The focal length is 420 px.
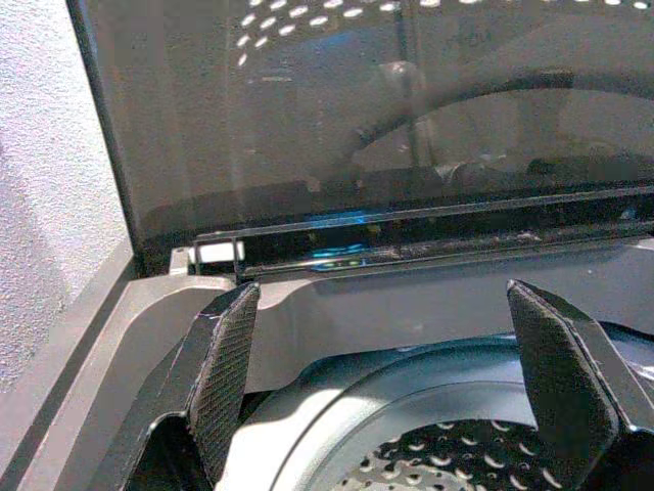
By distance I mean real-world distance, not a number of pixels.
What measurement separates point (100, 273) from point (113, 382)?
8.0cm

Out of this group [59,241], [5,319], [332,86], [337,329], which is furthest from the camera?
[59,241]

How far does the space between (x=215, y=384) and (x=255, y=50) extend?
19.4 cm

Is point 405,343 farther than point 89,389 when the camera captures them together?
Yes

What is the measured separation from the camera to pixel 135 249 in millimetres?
248

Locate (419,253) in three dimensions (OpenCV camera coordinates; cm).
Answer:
(5.9, 0.6, 26.9)

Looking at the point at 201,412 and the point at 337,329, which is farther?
the point at 337,329

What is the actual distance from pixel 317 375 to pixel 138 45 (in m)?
0.262

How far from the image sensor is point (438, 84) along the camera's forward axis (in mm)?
245

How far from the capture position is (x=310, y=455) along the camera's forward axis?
0.316m

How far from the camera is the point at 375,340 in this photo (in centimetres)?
29.1

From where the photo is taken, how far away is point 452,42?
23.5 centimetres

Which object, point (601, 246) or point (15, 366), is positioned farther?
point (15, 366)

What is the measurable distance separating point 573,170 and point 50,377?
1.069 ft

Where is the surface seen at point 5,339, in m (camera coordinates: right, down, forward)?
(-0.278, 0.081, 0.352)

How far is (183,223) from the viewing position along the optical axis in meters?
0.252

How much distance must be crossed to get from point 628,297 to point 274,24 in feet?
0.986

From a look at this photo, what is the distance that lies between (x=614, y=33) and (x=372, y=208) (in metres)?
0.178

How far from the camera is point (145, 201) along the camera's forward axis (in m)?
0.243

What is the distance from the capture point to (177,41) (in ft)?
0.696

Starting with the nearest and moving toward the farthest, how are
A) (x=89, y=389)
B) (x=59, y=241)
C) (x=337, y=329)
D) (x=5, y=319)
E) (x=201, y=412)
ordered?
(x=201, y=412), (x=89, y=389), (x=337, y=329), (x=5, y=319), (x=59, y=241)

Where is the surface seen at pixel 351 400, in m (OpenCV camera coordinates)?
(0.018, 0.132, 0.347)

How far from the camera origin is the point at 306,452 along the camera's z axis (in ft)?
1.029
